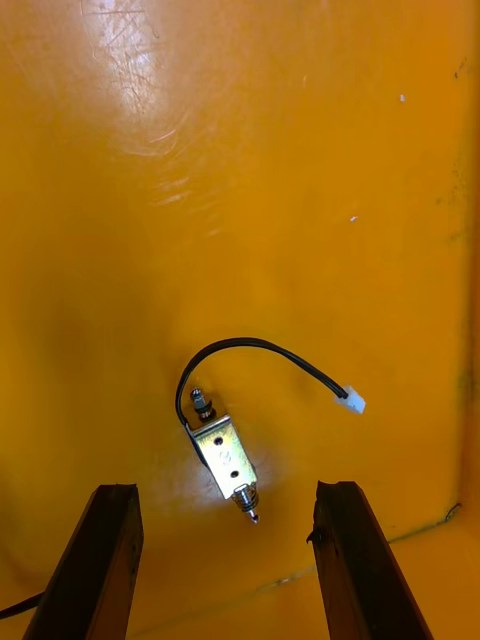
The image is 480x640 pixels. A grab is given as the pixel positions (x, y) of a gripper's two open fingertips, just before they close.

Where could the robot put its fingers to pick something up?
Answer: [[176, 477], [270, 432]]

